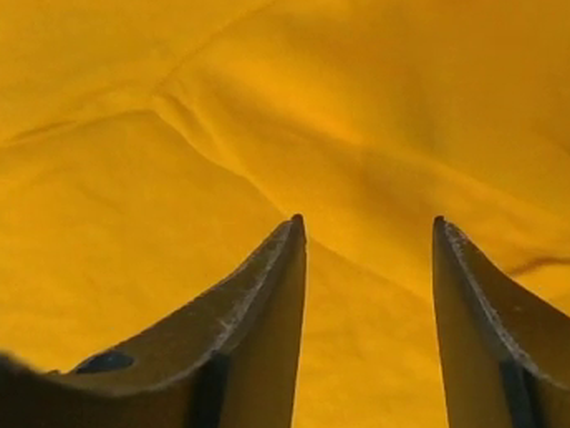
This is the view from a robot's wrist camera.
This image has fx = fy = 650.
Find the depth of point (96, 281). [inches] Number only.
9.2
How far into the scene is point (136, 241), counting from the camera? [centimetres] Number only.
22.7
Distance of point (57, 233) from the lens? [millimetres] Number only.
230
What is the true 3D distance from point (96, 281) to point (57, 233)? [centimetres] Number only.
2.1
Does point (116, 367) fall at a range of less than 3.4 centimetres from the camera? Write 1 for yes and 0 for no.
0
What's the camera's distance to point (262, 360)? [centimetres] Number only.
9.7
